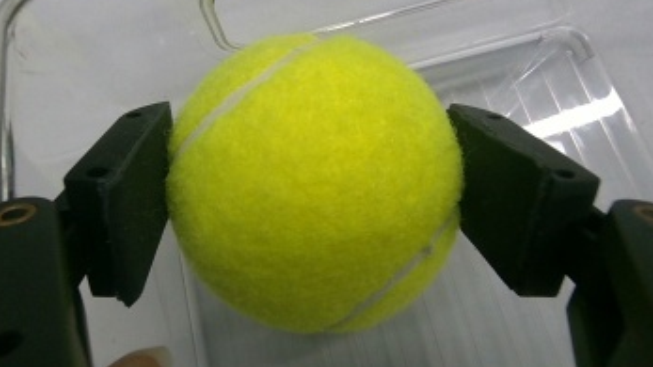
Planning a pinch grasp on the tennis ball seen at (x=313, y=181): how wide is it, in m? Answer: Somewhere near 0.067 metres.
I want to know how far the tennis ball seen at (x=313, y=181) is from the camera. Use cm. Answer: It's about 7.9 centimetres away.
